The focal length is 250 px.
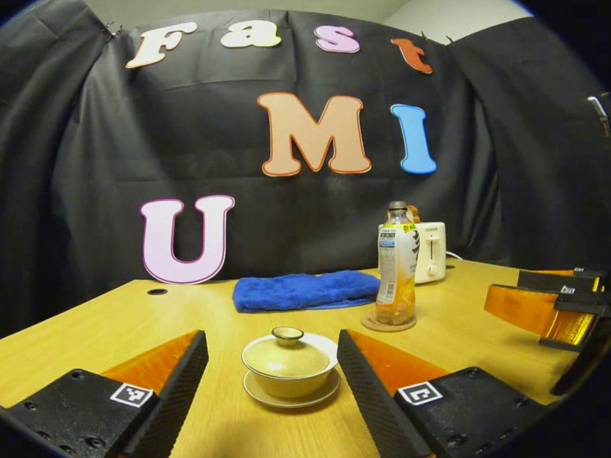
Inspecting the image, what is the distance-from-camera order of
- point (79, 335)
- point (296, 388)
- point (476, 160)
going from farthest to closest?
1. point (476, 160)
2. point (79, 335)
3. point (296, 388)

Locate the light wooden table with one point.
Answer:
[257, 449]

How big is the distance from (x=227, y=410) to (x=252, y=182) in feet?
2.306

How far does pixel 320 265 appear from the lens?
0.827 m

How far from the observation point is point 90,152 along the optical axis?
0.592m

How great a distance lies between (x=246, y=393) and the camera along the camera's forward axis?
0.621ft

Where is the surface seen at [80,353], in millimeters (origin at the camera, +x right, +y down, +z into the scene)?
(-282, 190, 183)

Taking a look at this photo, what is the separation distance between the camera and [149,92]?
66.5cm

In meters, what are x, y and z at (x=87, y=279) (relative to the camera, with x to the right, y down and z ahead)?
(-0.678, 0.189, 0.551)

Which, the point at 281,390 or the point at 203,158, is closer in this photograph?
the point at 281,390

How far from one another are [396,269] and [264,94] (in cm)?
74.7

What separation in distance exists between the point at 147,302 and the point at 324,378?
462mm

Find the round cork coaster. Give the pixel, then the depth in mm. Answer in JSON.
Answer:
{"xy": [388, 323], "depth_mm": 350}

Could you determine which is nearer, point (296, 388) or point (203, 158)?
point (296, 388)

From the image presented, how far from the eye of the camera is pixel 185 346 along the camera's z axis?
0.107 metres

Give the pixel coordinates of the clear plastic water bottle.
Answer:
(396, 264)

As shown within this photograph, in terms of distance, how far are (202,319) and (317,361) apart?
0.977 ft

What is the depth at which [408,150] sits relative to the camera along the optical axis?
862 mm

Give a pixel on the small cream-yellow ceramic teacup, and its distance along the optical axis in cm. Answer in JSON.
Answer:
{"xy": [290, 370], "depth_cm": 16.1}

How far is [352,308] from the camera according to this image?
454 mm

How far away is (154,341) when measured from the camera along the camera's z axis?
278 mm
